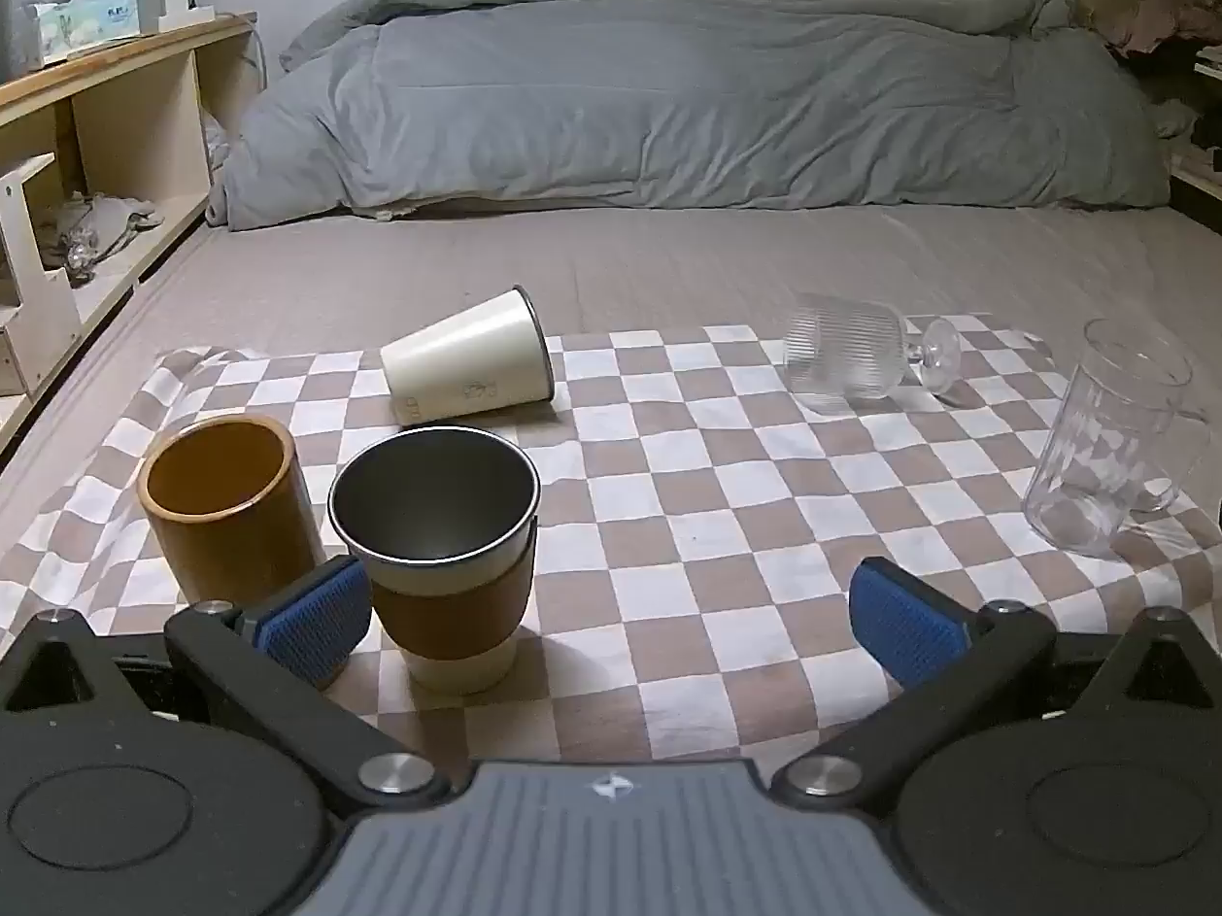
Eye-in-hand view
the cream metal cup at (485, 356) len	107 mm
